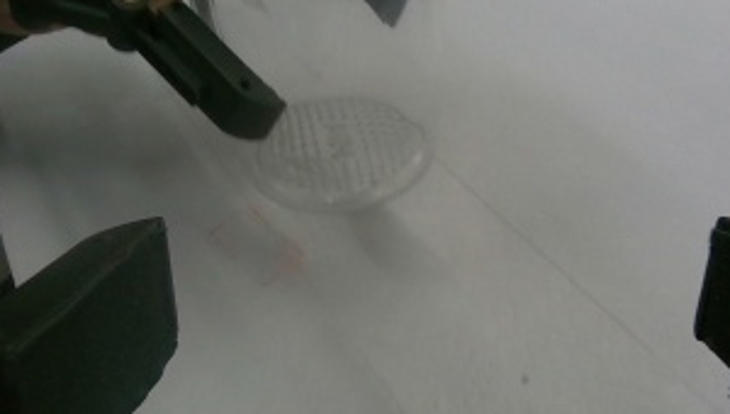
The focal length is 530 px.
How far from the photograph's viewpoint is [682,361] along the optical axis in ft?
0.665

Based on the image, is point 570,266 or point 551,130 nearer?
point 570,266

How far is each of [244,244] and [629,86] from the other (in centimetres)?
23.7

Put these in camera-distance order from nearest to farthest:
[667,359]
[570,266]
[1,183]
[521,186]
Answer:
1. [667,359]
2. [570,266]
3. [521,186]
4. [1,183]

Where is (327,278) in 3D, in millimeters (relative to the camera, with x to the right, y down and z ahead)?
(-17, 32, 238)

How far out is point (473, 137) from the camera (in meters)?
0.288

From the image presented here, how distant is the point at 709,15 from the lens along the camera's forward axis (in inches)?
13.61

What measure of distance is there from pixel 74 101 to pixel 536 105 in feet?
0.906

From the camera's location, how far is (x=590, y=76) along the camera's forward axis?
1.029 ft

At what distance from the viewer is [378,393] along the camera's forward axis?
0.204m

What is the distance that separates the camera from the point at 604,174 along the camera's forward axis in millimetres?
266

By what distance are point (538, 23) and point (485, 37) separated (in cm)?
4.1

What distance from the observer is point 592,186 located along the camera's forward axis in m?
0.261

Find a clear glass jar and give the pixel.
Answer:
(341, 69)

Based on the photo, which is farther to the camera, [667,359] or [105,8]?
[667,359]

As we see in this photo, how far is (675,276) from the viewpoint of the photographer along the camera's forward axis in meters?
0.226

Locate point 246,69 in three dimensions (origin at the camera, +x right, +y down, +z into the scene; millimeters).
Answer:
(-32, -38, 147)

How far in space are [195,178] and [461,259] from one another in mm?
144
